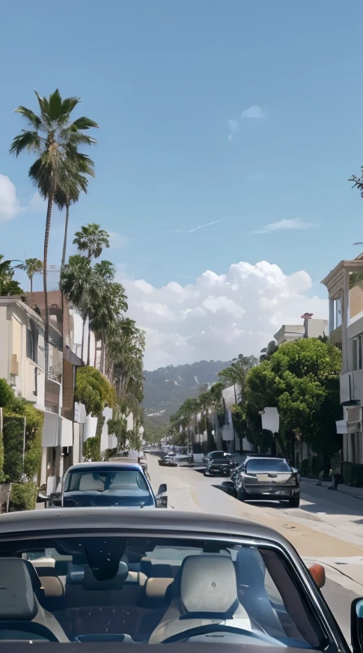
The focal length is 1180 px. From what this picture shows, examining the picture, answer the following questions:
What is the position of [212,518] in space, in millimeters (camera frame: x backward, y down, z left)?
(-4848, 794, -128)

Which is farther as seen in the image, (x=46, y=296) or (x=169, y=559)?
(x=46, y=296)

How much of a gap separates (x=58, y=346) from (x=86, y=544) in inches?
2577

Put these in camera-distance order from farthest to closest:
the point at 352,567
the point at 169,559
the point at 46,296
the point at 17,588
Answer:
1. the point at 46,296
2. the point at 352,567
3. the point at 169,559
4. the point at 17,588

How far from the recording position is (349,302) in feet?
220

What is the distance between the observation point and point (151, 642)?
4.21m

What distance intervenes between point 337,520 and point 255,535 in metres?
28.3

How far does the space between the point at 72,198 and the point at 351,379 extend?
687 inches

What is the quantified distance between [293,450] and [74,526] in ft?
246

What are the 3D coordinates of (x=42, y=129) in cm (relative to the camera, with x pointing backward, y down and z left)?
(-5240, -846, 606)

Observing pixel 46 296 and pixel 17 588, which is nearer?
pixel 17 588

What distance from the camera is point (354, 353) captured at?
62391mm

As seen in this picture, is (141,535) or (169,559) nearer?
(141,535)

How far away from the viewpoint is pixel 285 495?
1494 inches

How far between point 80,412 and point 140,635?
7255 centimetres

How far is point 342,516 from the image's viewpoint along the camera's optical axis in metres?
34.0

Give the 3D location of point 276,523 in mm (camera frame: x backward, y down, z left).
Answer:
(-28888, 4837, -2345)

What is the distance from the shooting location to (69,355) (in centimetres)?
7223

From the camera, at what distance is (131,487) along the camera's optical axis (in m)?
16.4

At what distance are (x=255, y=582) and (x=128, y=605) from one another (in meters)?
0.58

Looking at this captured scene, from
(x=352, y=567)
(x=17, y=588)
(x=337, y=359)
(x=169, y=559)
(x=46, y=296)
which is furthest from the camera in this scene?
(x=337, y=359)

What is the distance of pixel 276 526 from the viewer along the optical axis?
2743 cm

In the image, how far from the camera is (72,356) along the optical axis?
2947 inches
